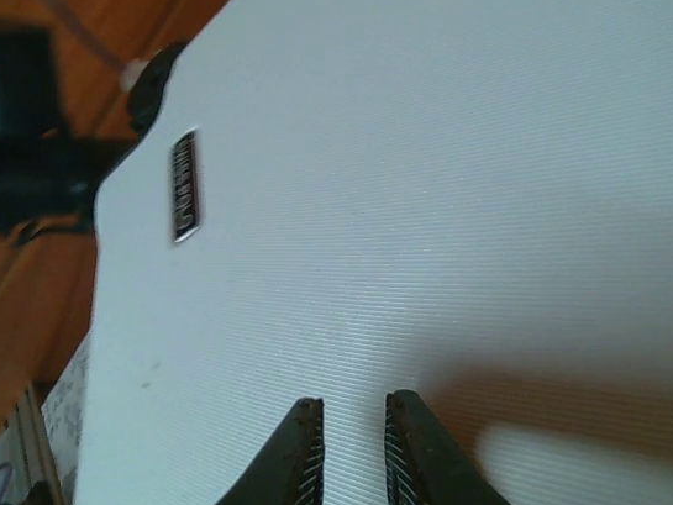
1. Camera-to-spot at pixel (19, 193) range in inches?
12.3 inches
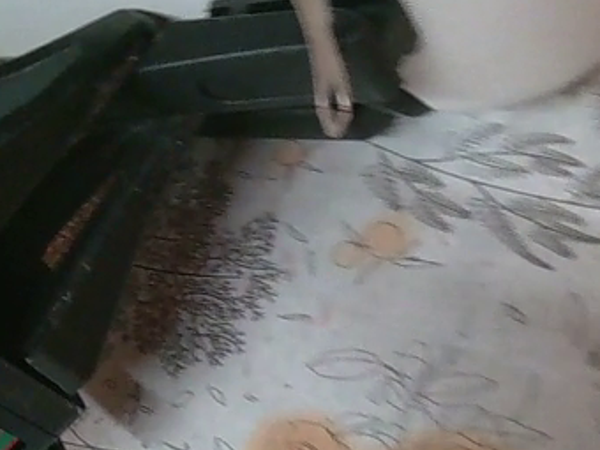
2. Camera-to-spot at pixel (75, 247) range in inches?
5.9 inches
